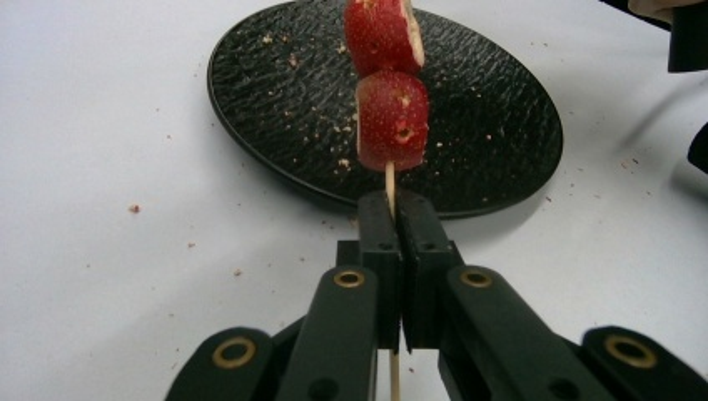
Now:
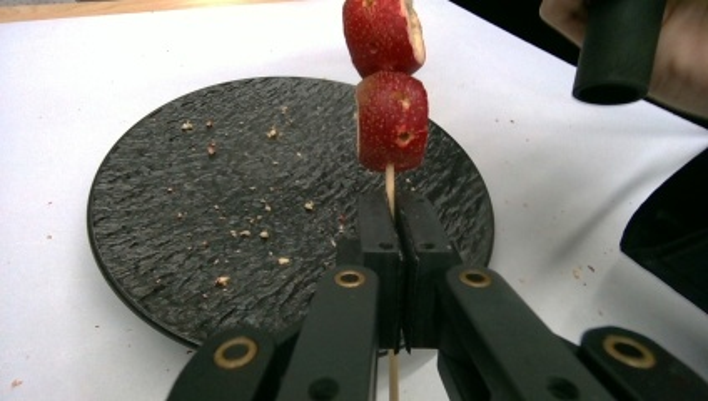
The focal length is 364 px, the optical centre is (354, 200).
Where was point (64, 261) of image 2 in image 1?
[189, 155]
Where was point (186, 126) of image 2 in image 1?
[266, 40]
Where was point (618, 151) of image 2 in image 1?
[644, 70]
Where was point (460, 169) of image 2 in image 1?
[518, 77]
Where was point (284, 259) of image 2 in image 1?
hidden
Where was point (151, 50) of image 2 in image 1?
out of view
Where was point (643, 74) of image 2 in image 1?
out of view
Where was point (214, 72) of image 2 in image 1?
out of view
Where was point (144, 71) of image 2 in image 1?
out of view
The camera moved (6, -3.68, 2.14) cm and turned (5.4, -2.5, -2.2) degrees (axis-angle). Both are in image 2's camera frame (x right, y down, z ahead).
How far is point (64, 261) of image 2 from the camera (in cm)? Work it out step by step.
Match in image 1: (189, 155)
Lens distortion: small
Corrected for the turn = (189, 155) rotated by (-5.4, 2.5, 2.2) degrees = (210, 184)
Shift in x = 210 - 64 = 146 px
Pixels from centre = 210 - 354 = -144 px
Depth = (focal length * move right - pixels from centre * move ahead) / shift = (364 * 6 - (-144) * 2.14) / 146 = (2184 - (-308.16)) / 146 = 2492.16 / 146 = 17.1 cm
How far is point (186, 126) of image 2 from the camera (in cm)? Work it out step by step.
Match in image 1: (266, 40)
Lens distortion: small
Corrected for the turn = (266, 40) rotated by (-5.4, 2.5, 2.2) degrees = (291, 78)
Shift in x = 291 - 186 = 105 px
Pixels from centre = 291 - 354 = -63 px
Depth = (focal length * move right - pixels from centre * move ahead) / shift = (364 * 6 - (-63) * 2.14) / 105 = (2184 - (-134.82)) / 105 = 2318.82 / 105 = 22.1 cm
